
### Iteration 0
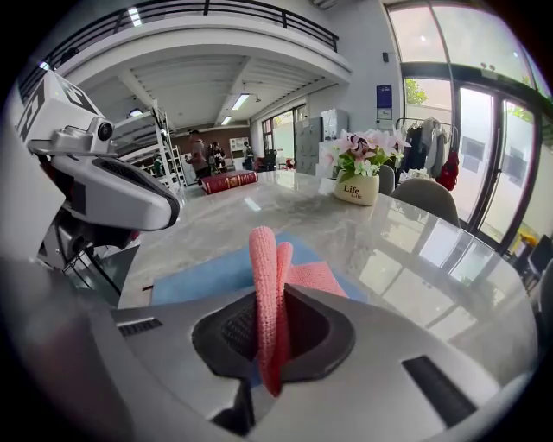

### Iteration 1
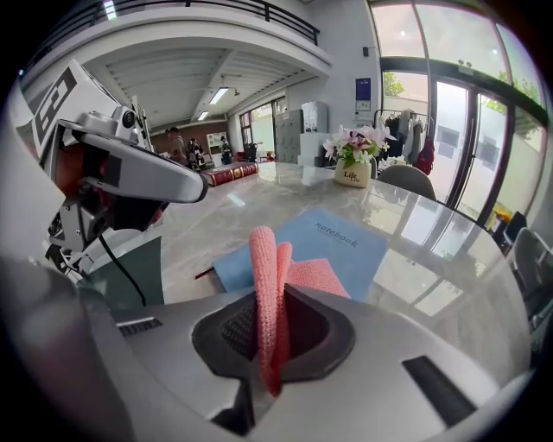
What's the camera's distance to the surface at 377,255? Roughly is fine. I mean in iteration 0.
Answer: ~0.16 metres
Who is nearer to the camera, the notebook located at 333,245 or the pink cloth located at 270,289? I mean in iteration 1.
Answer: the pink cloth
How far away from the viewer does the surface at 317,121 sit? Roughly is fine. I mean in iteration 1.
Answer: ~2.28 metres
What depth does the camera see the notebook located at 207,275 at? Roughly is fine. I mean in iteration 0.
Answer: ~0.14 metres
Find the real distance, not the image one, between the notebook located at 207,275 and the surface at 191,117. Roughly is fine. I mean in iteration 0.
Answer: ~6.07 metres
